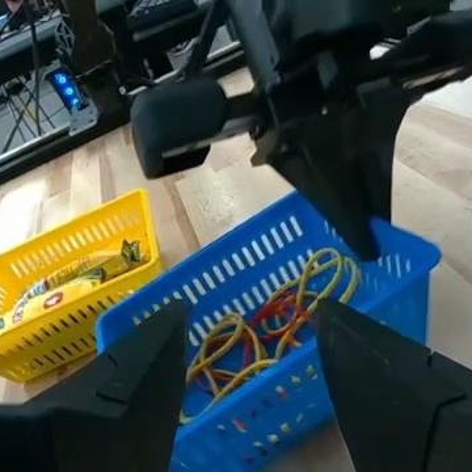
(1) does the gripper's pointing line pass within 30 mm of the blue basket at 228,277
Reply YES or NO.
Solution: NO
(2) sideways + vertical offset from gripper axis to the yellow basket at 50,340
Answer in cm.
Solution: 12.3 cm left; 10.6 cm down
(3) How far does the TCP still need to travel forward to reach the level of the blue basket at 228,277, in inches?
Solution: 5.4 in
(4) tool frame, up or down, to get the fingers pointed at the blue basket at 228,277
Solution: down
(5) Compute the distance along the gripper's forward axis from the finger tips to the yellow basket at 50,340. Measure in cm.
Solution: 15.0 cm
